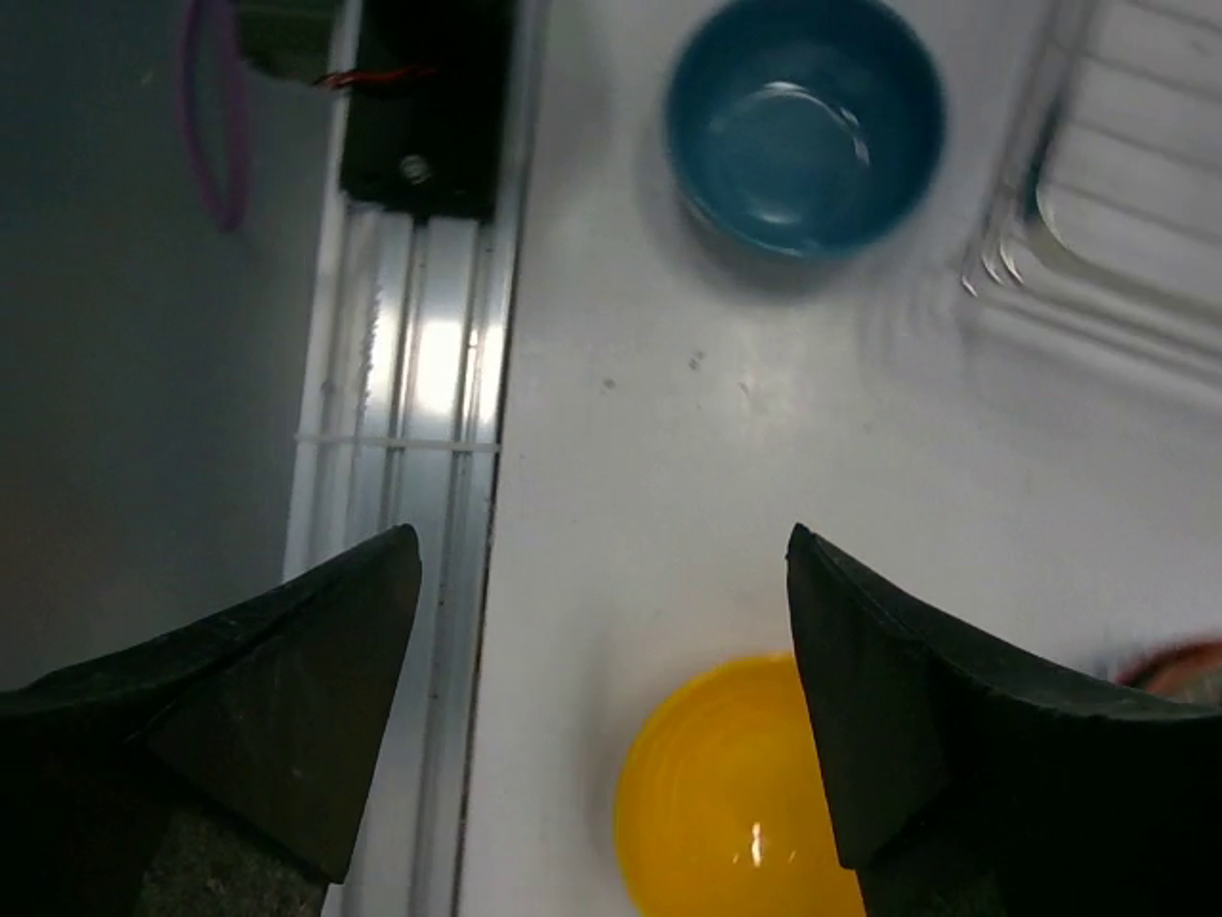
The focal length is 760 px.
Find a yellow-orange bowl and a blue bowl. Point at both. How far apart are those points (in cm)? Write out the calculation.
Yellow-orange bowl: pixel (722, 826), depth: about 31.4 cm
Blue bowl: pixel (804, 104), depth: about 34.2 cm
Difference across the image: about 31.9 cm
Depth difference = 34.2 - 31.4 = 2.8 cm
Total distance = sqrt(difference across the image^2 + depth difference^2) = sqrt(31.9^2 + 2.8^2) = 32.0 cm
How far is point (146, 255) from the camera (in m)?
0.336
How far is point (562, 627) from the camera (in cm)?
33.4
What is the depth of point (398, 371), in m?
0.336
